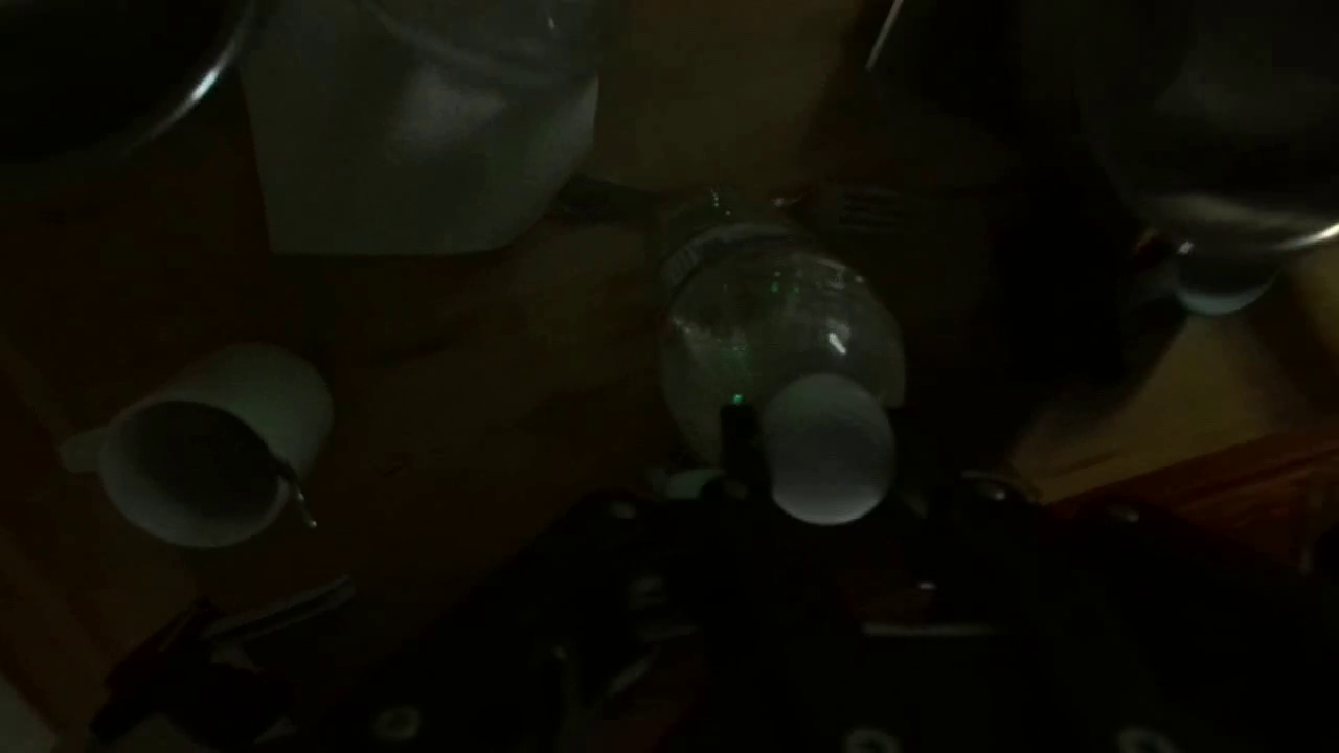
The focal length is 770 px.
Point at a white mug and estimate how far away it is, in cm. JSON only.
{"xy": [202, 456], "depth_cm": 42.2}
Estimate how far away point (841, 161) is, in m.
0.43
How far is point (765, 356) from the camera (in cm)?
18.5
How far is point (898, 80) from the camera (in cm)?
41.1
